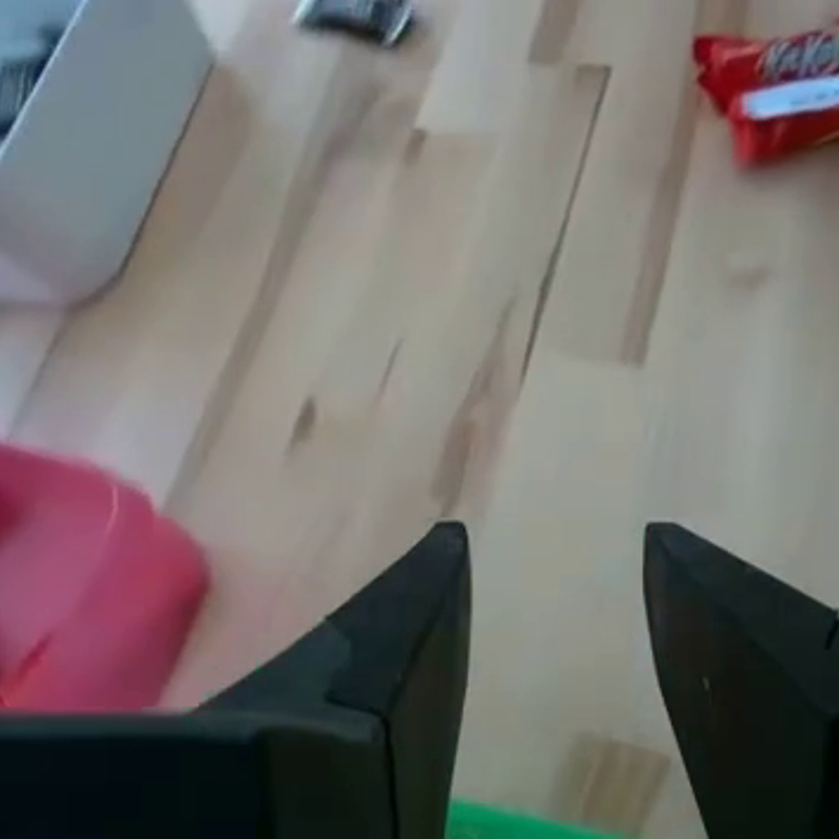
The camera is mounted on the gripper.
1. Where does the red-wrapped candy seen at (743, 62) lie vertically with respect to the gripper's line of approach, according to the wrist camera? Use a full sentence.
On the wrist cam picture, the red-wrapped candy seen at (743, 62) is away from where the fingers aim, vertically, by 8.6 cm up.
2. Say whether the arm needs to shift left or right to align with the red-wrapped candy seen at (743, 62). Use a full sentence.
The red-wrapped candy seen at (743, 62) is positioned to the gripper's right.
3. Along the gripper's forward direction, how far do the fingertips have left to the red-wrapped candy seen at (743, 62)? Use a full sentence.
Measured along the approach axis, the fingertips are short of the red-wrapped candy seen at (743, 62) by 23.8 cm.
